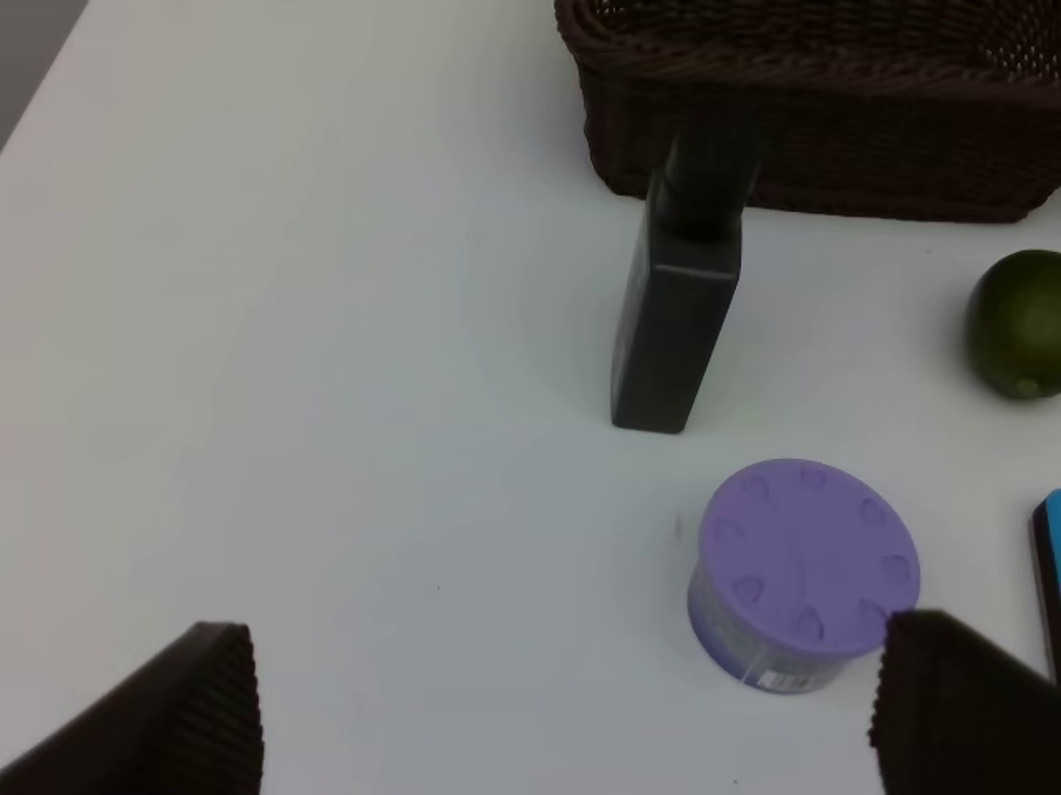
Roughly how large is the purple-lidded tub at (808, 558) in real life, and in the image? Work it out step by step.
Actual size ≈ 8.4 cm
Opposite edges: (711, 654), (873, 492)
Apparent size = √((873 − 711)² + (654 − 492)²) = 229 px
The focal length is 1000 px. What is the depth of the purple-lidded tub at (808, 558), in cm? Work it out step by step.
Distance from the camera = focal length × actual size / apparent size = 1000 × 8.4 / 229 = 36.7 cm
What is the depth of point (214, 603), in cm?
37.9
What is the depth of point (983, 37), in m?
0.603
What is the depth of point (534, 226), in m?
0.516
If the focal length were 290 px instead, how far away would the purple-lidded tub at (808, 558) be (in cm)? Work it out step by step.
Distance from the camera = focal length × actual size / apparent size = 290 × 8.4 / 229 = 10.6 cm
